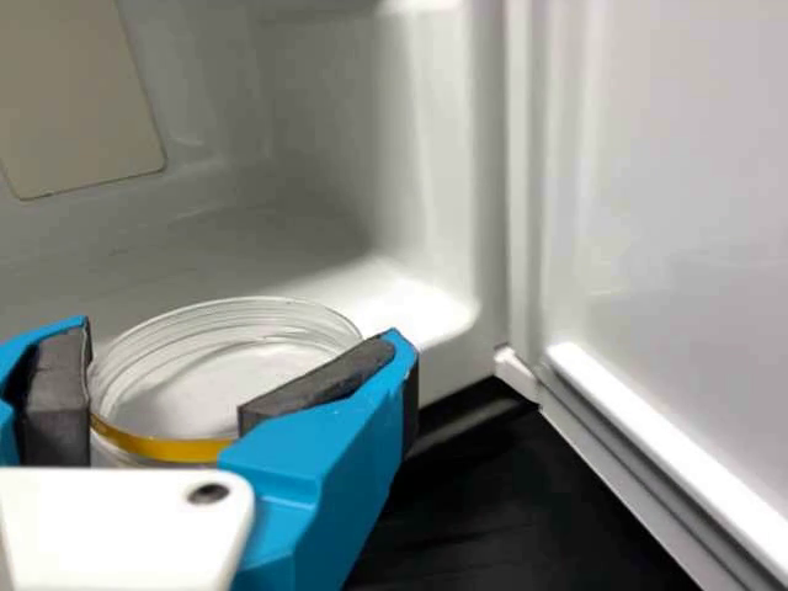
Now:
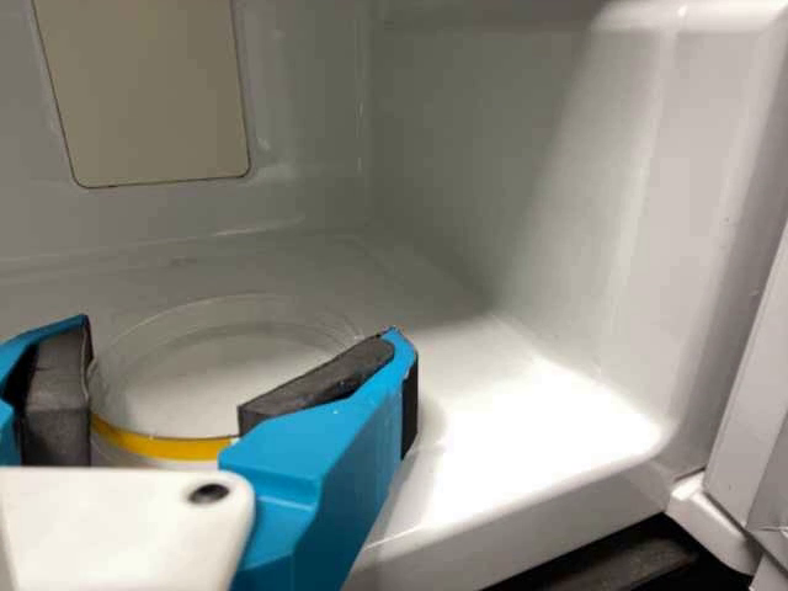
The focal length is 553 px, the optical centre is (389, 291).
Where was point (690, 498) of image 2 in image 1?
[505, 359]
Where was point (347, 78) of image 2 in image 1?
[238, 70]
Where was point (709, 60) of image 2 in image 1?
[434, 33]
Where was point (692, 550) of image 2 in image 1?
[517, 400]
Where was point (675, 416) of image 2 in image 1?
[476, 298]
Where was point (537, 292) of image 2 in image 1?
[392, 226]
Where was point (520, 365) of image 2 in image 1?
[386, 285]
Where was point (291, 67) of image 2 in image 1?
[185, 68]
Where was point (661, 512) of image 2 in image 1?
[492, 375]
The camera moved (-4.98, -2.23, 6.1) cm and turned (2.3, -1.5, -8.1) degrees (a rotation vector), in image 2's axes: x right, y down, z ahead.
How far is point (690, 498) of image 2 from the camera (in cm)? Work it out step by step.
Match in image 1: (505, 359)
Lens distortion: small
Without the rotation = (505, 359) rotated by (-2.3, 1.5, 8.1) degrees = (508, 399)
Shift in x = 508 - 690 = -182 px
Pixels from centre = 508 - 389 = 119 px
Depth = (focal length * move right - pixels from centre * move ahead) / shift = (553 * (-4.98) - 119 * 6.1) / (-182) = (-2753.94 - 725.9) / (-182) = -3479.84 / (-182) = 19.1 cm
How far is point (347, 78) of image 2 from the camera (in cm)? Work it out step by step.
Match in image 1: (238, 70)
Lens distortion: small
Without the rotation = (238, 70) rotated by (-2.3, 1.5, 8.1) degrees = (286, 79)
Shift in x = 286 - 347 = -61 px
Pixels from centre = 286 - 389 = -103 px
Depth = (focal length * move right - pixels from centre * move ahead) / shift = (553 * (-4.98) - (-103) * 6.1) / (-61) = (-2753.94 - (-628.3)) / (-61) = -2125.64 / (-61) = 34.8 cm
